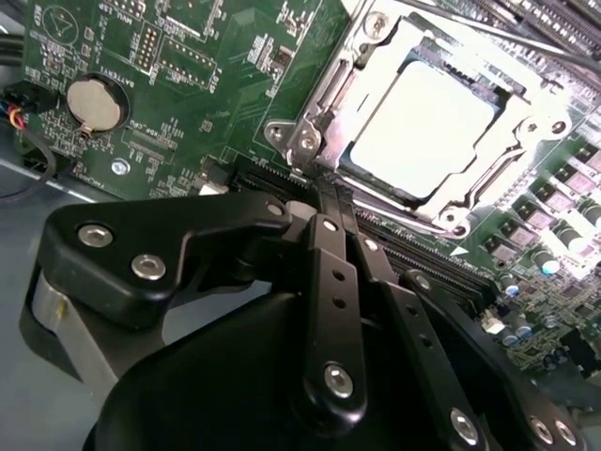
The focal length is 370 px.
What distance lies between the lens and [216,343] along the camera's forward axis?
0.069 m

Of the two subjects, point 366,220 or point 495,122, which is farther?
point 366,220

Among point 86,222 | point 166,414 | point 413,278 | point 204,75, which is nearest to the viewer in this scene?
point 166,414

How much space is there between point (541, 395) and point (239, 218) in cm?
8.5

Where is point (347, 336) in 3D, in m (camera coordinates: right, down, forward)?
(0.010, 0.022, 0.074)

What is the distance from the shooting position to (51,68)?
5.48 inches

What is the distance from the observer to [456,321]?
0.337ft

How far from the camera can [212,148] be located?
15.4cm

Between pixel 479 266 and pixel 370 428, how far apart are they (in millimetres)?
140

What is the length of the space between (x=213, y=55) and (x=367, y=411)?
4.88 inches

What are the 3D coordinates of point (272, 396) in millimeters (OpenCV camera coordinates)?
(-4, 30, 64)

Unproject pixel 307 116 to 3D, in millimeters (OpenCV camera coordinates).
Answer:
(3, -40, 140)

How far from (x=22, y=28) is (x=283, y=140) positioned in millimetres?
111

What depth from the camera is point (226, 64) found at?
0.136 m

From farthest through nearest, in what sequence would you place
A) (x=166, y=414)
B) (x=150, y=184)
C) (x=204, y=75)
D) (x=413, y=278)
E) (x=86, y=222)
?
(x=150, y=184)
(x=204, y=75)
(x=413, y=278)
(x=86, y=222)
(x=166, y=414)

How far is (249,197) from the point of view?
0.361ft

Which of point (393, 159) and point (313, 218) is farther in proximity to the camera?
point (393, 159)

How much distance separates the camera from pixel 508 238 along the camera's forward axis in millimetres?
164

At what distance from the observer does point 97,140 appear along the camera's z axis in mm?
155

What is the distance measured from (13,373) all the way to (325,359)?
241 millimetres

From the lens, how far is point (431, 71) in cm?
12.6

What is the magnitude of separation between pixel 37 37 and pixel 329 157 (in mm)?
115

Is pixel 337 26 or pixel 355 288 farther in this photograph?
pixel 337 26
